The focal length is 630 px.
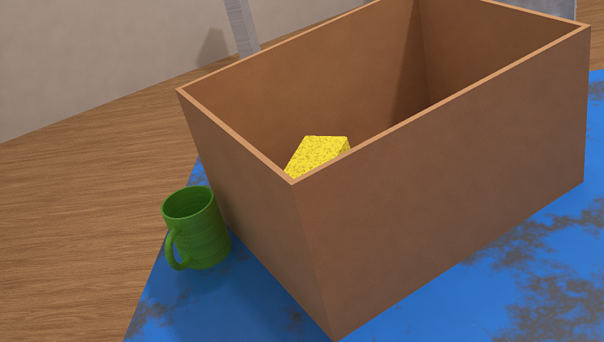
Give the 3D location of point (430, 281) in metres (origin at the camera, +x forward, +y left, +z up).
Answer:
(0.738, -0.151, -0.130)

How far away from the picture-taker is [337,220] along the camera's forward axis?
0.620m

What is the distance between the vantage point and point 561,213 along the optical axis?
78.5 cm

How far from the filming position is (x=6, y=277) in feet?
7.016

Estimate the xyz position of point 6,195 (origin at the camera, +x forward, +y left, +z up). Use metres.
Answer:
(2.602, 1.227, -0.102)

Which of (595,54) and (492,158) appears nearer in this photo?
(492,158)

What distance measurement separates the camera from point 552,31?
74.6 centimetres

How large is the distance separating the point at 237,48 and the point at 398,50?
6.398ft

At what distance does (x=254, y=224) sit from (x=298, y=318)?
0.404 ft

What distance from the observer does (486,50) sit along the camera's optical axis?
2.827ft

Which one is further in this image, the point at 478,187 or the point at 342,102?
the point at 342,102

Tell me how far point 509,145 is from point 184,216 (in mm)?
438

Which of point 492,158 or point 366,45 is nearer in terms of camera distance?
point 492,158

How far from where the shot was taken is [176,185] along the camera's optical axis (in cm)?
238.7

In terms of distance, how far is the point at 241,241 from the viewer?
0.873 metres

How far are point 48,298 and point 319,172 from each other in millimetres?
1686

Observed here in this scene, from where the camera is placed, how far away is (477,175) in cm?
70.5
